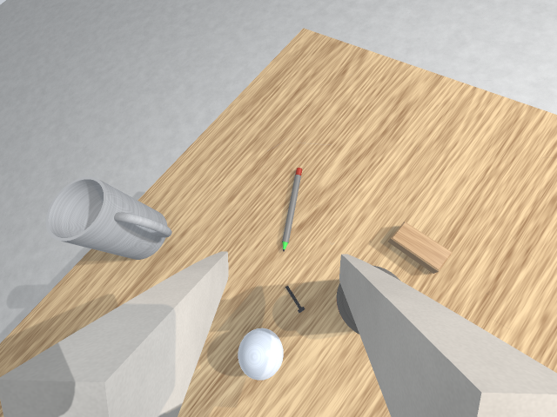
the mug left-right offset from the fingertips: Left by 6.9 in
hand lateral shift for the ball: Left by 0.8 in
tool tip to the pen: 6.1 in
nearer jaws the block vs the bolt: The bolt
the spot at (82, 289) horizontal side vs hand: Left
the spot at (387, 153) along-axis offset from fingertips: 6.9 in
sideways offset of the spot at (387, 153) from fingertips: Right by 5.1 in
